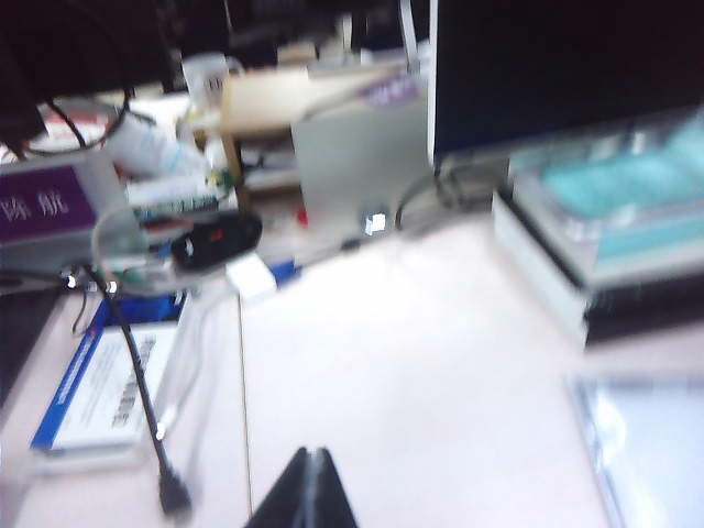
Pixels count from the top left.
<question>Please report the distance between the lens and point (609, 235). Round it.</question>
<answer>18 in</answer>
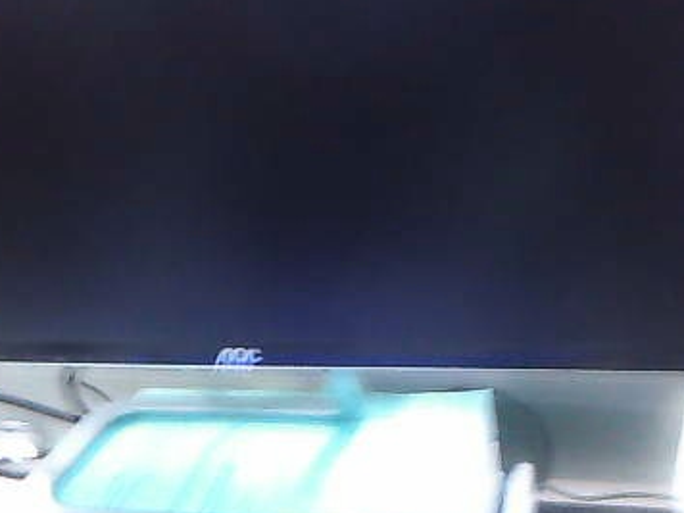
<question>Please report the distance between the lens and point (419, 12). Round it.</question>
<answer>16 in</answer>
